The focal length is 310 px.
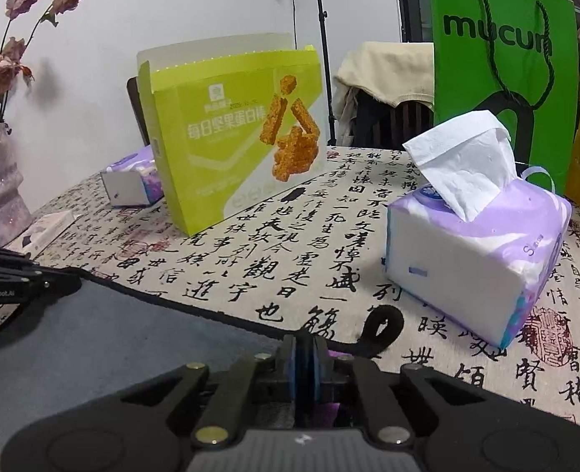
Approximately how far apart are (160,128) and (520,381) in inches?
12.90

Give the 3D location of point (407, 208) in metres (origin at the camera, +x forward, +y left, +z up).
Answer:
(0.173, -0.069, 0.017)

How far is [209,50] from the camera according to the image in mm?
264

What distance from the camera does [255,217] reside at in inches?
12.97

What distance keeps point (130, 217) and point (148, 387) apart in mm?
377

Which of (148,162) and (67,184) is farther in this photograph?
(67,184)

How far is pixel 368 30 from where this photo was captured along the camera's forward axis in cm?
136.4

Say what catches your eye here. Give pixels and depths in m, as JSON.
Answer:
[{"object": "towel", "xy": [116, 337], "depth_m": 0.186}, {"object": "open tissue pack", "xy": [479, 245], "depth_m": 0.137}]

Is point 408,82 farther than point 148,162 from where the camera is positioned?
Yes

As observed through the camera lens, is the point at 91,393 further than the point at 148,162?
No

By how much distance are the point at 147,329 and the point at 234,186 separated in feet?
0.596

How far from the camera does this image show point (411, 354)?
0.156m

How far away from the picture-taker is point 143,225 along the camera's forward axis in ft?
1.176

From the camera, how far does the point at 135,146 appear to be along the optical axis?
0.855 meters

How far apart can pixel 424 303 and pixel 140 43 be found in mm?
1047

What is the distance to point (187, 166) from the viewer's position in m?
0.281

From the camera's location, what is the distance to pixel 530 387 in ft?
0.383

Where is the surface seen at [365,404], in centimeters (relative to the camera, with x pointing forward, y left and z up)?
(6.2, -1.7, -3.8)
